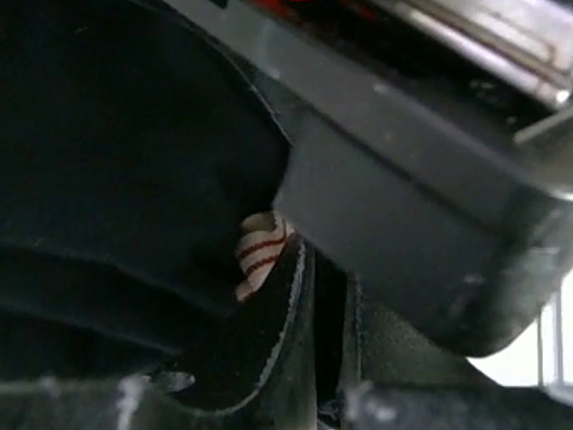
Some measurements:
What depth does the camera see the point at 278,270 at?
4.6 inches

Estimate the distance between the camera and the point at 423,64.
2.3 inches

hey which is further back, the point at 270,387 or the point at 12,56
the point at 12,56

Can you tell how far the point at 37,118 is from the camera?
5.0 inches

